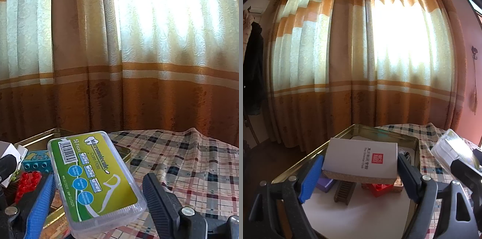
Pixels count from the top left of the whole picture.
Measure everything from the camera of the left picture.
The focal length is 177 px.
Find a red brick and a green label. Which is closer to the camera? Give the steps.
Red brick: at (29, 182), depth ≈ 21.9 cm
Green label: at (96, 176), depth ≈ 11.3 cm
Compare the depths: 11.3 < 21.9
Closer: green label
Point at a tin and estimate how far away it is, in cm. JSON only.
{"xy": [44, 135], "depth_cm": 37.5}
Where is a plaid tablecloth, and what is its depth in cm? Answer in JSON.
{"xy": [210, 190], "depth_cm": 23.7}
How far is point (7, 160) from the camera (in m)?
0.15
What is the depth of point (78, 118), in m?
0.84
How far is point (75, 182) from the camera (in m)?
0.11
